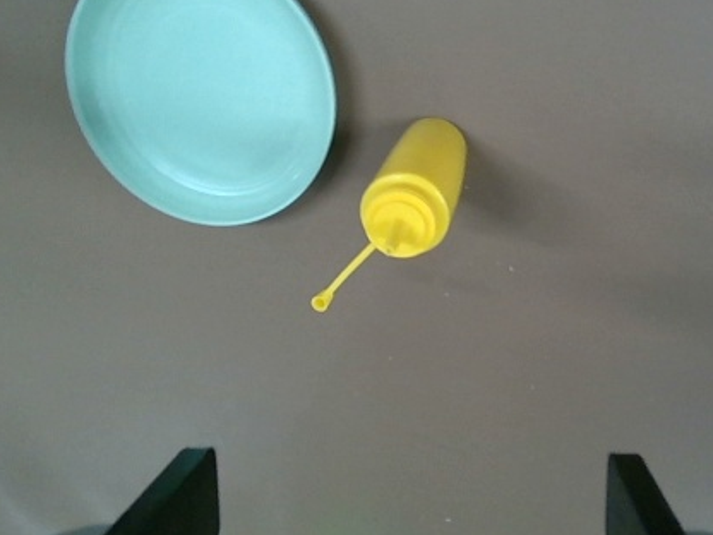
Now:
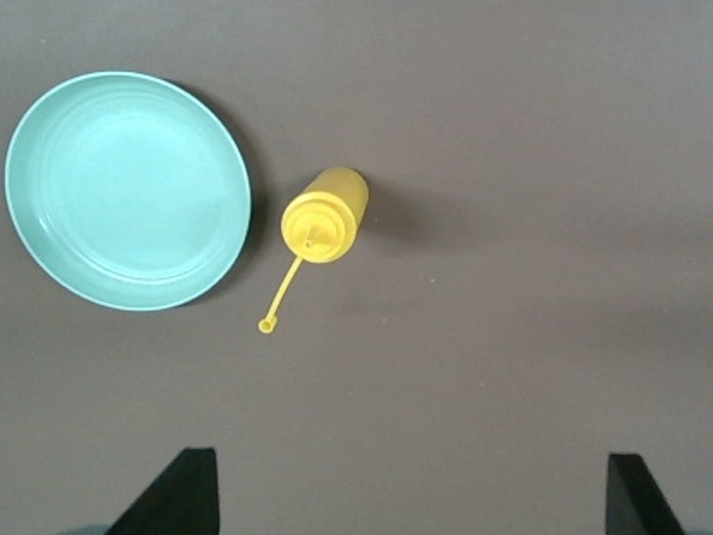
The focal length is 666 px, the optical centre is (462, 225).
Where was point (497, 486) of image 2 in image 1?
[519, 487]
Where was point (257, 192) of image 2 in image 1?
[342, 124]
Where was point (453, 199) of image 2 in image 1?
[560, 188]
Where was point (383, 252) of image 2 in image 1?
[464, 225]
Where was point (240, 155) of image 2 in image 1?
[331, 76]
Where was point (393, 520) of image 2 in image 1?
[403, 487]
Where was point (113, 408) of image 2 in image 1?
[144, 305]
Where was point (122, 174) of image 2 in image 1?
[196, 64]
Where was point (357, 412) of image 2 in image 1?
[393, 377]
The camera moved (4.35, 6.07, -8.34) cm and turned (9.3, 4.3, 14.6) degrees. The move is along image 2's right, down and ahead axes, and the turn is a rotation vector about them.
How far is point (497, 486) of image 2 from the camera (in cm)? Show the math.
Same point in image 1: (519, 487)
Lens distortion: small
Corrected for the turn = (519, 487) rotated by (-9.3, -4.3, -14.6) degrees = (555, 599)
Shift in y = 599 − 486 = 113 px
Pixels from centre = 599 − 225 = 374 px
Depth = (focal length × move down − pixels from centre × move ahead) ÷ shift = (666 × 6.07 − 374 × (-8.34)) ÷ 113 = (4042.62 − (-3119.16)) ÷ 113 = 7161.78 ÷ 113 = 63.4 cm
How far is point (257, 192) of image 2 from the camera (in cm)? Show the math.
Same point in image 1: (342, 124)
Lens distortion: small
Corrected for the turn = (342, 124) rotated by (-9.3, -4.3, -14.6) degrees = (283, 271)
Shift in y = 271 − 192 = 79 px
Pixels from centre = 271 − 225 = 46 px
Depth = (focal length × move down − pixels from centre × move ahead) ÷ shift = (666 × 6.07 − 46 × (-8.34)) ÷ 79 = (4042.62 − (-383.64)) ÷ 79 = 4426.26 ÷ 79 = 56.0 cm
